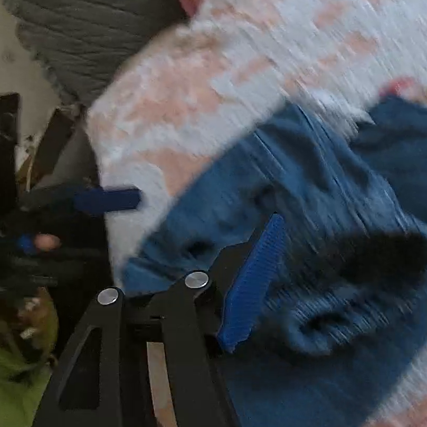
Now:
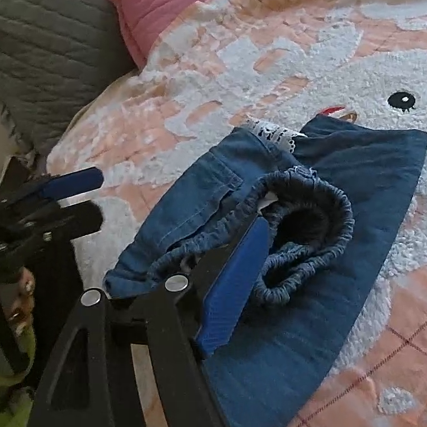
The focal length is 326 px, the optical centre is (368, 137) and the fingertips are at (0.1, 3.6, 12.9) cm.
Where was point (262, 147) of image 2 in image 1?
[311, 133]
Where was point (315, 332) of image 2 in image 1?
[355, 381]
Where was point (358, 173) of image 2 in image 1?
out of view
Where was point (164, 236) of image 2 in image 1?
[189, 230]
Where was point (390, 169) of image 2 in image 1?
out of view
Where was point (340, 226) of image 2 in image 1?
[404, 261]
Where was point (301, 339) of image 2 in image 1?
[337, 386]
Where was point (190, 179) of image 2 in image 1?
[226, 162]
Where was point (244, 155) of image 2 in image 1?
[290, 140]
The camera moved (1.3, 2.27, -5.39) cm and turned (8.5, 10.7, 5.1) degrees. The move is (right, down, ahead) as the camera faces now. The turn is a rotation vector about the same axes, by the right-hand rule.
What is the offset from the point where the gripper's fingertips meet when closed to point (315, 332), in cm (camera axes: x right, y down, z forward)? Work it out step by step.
Match in image 1: (355, 381)
Lens distortion: too large to triangulate
Depth by eye ≈ 15.4 cm
Right of the camera ≈ -2.9 cm
Down from the camera ≈ 10.8 cm
From the fingertips = (right, down, depth) - fingertips = (-2.9, 10.8, 15.4) - (0.1, 3.6, 12.9) = (-3.0, 7.2, 2.5) cm
Is that point where the fingertips would close? no
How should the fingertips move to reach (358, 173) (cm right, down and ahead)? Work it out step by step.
Match in image 1: out of view, so can't triangulate
Depth by eye ≈ 23.0 cm
Right of the camera = (x - centre x) × depth / focal length = (358 - 368) × 23.0 / 326 = -0.7 cm
Down from the camera = (y - centre y) × depth / focal length = (173 - 137) × 23.0 / 326 = 2.5 cm
From the fingertips = (right, down, depth) - fingertips = (-0.7, 2.5, 23.0) - (0.1, 3.6, 12.9) = (-0.8, -1.1, 10.1) cm
Is that point where the fingertips would close? no
